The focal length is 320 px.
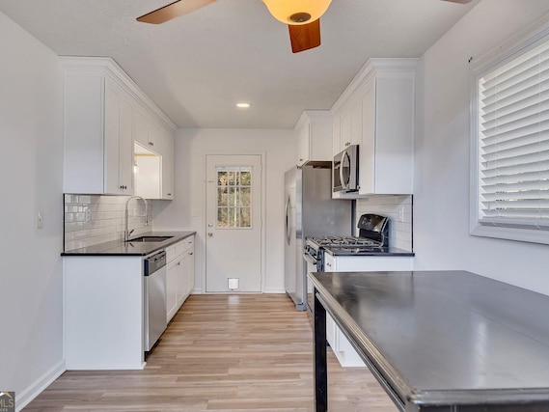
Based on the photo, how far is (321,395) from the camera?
1.63m

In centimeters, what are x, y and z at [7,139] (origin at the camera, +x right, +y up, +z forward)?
(-165, 41, 195)

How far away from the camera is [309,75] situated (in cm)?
287

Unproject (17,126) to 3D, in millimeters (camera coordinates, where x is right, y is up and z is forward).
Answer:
(-1660, 512, 2038)

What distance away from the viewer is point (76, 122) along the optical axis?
8.40ft

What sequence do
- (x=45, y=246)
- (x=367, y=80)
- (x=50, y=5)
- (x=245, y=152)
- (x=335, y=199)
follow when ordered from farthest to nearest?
1. (x=245, y=152)
2. (x=335, y=199)
3. (x=367, y=80)
4. (x=45, y=246)
5. (x=50, y=5)

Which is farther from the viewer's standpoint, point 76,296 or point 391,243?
point 391,243

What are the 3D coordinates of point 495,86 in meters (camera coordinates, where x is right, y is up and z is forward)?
(1.17, 0.64, 1.78)

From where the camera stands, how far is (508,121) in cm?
167

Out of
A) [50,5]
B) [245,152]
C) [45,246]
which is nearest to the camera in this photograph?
[50,5]

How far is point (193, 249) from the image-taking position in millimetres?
4642

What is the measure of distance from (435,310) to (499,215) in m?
0.88

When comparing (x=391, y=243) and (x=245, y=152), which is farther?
(x=245, y=152)

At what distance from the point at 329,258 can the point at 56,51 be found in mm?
2684

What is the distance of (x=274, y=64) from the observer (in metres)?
2.62

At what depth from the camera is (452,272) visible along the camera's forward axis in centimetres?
192

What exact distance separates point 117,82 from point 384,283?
106 inches

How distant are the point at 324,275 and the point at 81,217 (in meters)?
2.26

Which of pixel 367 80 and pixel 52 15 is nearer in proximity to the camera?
pixel 52 15

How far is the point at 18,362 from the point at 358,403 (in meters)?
2.21

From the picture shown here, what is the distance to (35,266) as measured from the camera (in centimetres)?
219

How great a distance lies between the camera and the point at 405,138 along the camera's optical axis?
8.80ft

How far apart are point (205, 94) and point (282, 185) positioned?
78.8 inches
